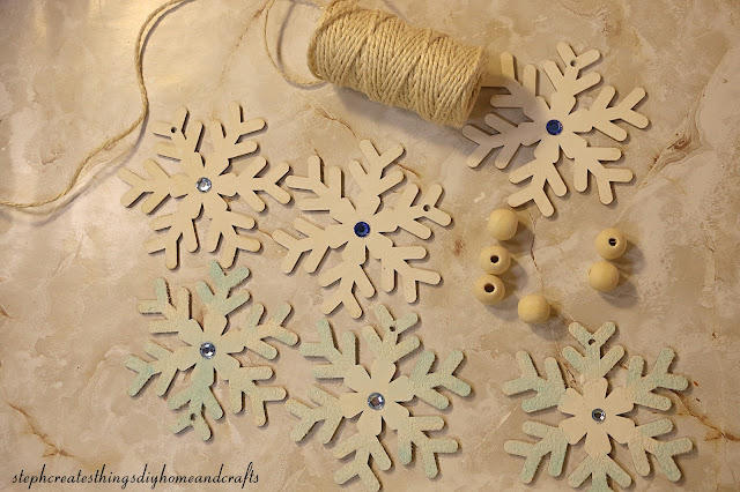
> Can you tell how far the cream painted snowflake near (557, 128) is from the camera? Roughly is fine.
Around 0.58 m
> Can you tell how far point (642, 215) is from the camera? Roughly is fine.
Around 0.57 m
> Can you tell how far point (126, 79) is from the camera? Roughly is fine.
Around 0.62 m
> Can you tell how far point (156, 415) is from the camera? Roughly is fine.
Around 0.60 m
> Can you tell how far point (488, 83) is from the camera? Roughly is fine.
Around 0.58 m
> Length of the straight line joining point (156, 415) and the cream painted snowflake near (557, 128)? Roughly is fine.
Around 0.26 m
